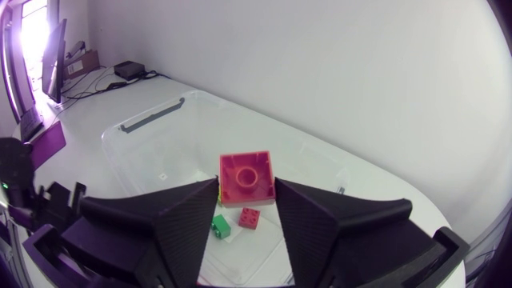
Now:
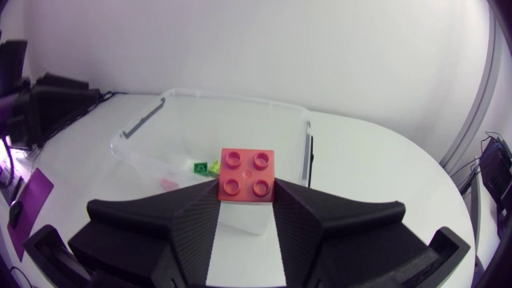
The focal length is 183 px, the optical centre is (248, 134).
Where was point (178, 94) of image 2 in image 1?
[200, 97]
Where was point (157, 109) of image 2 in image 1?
[173, 108]
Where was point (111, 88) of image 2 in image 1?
[156, 68]
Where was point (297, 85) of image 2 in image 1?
[346, 121]
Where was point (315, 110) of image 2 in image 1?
[358, 154]
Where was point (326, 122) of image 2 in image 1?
[365, 173]
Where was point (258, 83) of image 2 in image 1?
[304, 107]
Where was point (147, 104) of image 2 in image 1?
[183, 95]
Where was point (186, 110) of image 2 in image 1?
[205, 119]
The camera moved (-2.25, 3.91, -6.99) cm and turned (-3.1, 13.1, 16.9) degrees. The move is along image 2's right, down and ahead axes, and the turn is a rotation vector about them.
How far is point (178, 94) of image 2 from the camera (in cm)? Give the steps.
In image 1: (200, 97)
Lens distortion: too large to triangulate
Depth by eye ≈ 34.5 cm
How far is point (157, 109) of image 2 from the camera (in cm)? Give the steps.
In image 1: (173, 108)
Lens distortion: too large to triangulate
Depth by eye ≈ 31.9 cm
